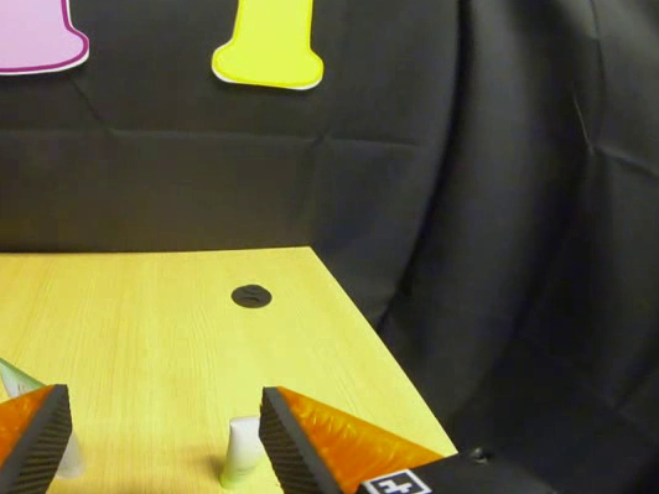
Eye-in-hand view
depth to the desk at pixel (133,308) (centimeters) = 44.5
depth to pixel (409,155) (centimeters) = 68.5
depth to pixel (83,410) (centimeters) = 28.9
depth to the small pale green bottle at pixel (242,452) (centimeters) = 22.1
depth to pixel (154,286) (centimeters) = 49.7
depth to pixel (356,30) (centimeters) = 51.3
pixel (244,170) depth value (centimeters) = 55.0
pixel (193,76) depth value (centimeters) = 43.4
